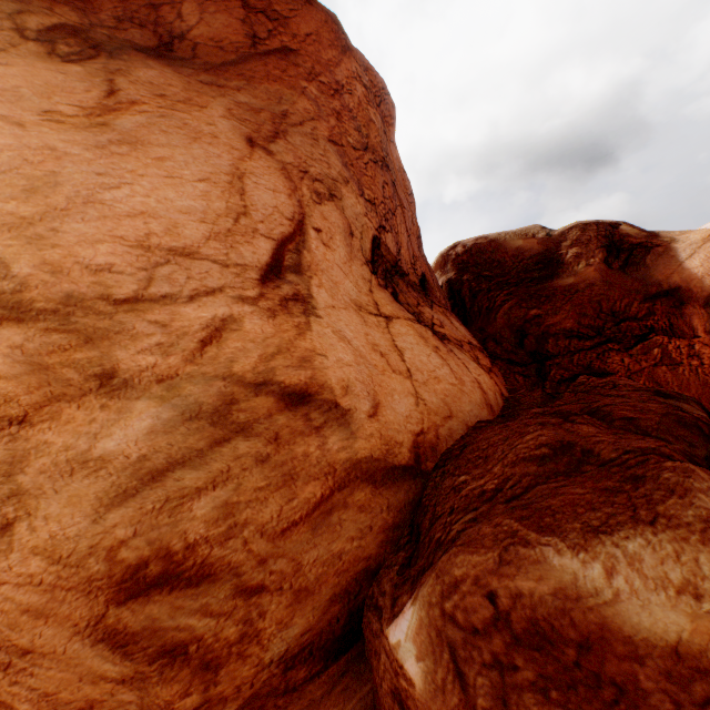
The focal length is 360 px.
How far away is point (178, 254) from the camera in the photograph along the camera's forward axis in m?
5.69

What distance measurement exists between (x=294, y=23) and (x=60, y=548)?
1306cm

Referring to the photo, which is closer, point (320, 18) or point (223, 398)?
point (223, 398)

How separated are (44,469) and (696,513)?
710cm

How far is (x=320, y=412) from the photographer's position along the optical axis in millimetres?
5656

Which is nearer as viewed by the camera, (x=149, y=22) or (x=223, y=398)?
(x=223, y=398)

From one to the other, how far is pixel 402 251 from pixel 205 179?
650 centimetres

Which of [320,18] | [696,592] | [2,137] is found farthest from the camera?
[320,18]

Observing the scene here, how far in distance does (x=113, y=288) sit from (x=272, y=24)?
9.30 meters

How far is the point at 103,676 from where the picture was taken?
15.0 feet

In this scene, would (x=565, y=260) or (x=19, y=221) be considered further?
(x=565, y=260)

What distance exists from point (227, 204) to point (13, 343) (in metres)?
3.82

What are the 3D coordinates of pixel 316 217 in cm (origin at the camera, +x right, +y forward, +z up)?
(-83, 770, 297)

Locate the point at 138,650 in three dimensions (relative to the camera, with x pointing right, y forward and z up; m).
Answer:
(-2.80, 4.58, -3.81)

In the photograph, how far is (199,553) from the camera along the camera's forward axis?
4.57 metres

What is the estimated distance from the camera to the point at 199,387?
5.24 metres

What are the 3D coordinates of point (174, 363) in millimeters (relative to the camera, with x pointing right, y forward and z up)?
(-2595, 5109, -120)

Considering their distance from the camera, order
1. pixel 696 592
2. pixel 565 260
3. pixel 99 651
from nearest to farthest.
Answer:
pixel 696 592 < pixel 99 651 < pixel 565 260

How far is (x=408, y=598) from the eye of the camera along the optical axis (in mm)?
4684

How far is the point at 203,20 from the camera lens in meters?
8.96

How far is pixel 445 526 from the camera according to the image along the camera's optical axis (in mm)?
4914

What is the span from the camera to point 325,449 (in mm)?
5461

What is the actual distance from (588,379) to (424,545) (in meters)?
4.43
